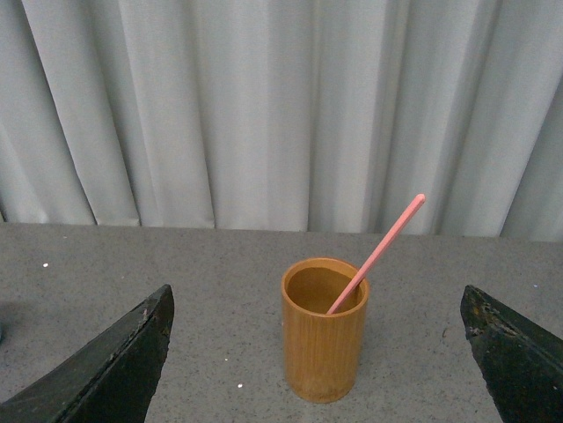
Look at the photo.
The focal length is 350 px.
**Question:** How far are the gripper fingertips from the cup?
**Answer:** 23.1 cm

